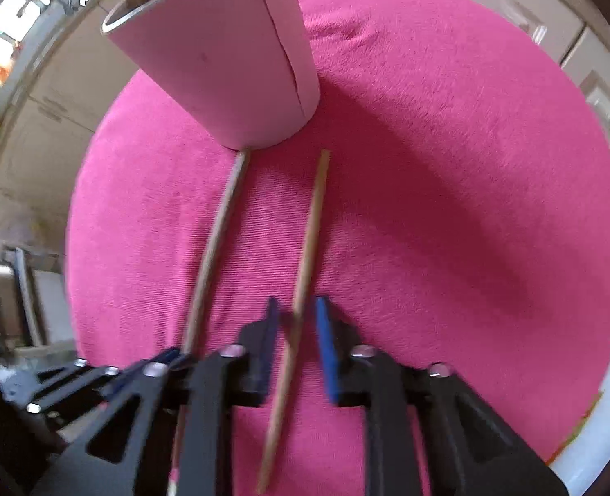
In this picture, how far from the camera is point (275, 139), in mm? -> The depth is 135 millimeters.
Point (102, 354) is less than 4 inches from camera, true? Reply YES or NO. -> NO
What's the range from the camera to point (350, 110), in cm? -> Roughly 13.5 centimeters.
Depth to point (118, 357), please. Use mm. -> 152 millimeters or so.
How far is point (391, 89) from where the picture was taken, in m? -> Around 0.132 meters.
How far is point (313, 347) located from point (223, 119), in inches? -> It's about 4.9 inches.
